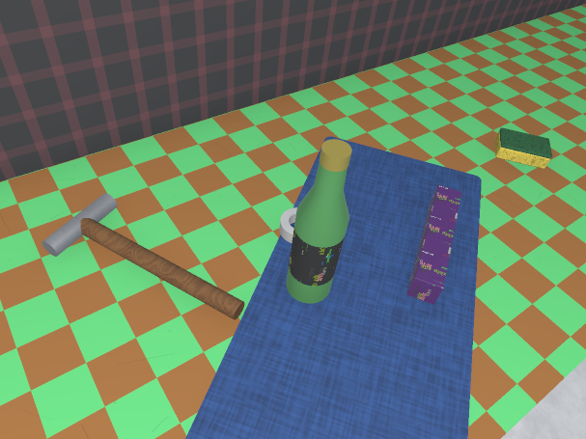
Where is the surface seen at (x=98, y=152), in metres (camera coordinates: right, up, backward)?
(-0.323, 0.111, -0.759)

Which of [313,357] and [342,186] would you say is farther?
[313,357]

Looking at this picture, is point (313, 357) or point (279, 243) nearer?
point (313, 357)

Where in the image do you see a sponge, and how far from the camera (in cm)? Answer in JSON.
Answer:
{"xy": [522, 148], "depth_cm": 83.2}

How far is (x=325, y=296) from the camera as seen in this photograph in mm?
602

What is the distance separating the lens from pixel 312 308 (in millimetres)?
592

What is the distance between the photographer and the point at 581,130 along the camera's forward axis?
94.8 cm

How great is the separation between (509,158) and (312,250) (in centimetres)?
52.2

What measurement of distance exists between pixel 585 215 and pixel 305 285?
0.521m

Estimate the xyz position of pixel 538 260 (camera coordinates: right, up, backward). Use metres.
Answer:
(0.367, -0.062, -0.689)

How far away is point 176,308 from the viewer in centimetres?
57.4

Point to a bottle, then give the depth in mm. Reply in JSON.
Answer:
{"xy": [320, 227], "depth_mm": 492}

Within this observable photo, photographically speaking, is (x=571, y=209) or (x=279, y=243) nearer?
(x=279, y=243)

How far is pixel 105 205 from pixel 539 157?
0.739 meters

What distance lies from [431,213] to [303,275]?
0.782 feet

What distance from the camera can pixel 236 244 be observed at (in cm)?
65.4

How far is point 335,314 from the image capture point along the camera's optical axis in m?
0.589

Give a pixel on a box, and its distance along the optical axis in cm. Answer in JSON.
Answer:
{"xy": [434, 246], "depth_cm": 63.2}

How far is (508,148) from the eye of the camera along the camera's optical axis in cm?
83.4

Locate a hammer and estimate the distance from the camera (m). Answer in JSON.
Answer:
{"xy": [138, 256], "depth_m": 0.595}

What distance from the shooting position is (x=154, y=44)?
699 mm
